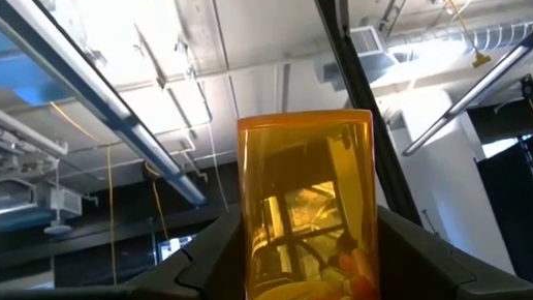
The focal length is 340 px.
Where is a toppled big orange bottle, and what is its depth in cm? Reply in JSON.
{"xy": [306, 165], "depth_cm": 8.7}
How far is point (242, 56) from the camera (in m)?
3.029
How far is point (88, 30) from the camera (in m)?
2.330
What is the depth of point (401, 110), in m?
4.167
